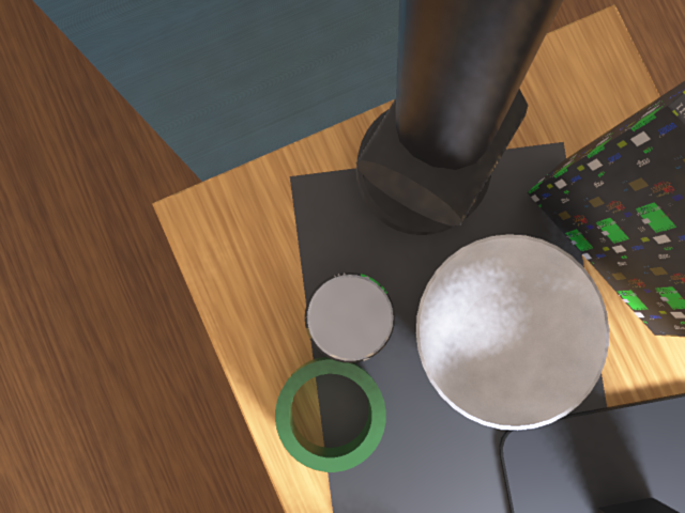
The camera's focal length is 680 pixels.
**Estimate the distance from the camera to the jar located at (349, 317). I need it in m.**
0.577 m

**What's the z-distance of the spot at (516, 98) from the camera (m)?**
0.528 m

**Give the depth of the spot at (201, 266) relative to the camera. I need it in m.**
0.676 m

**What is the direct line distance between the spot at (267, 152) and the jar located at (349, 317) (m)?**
0.894 m

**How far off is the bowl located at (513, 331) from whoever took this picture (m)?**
0.672 m

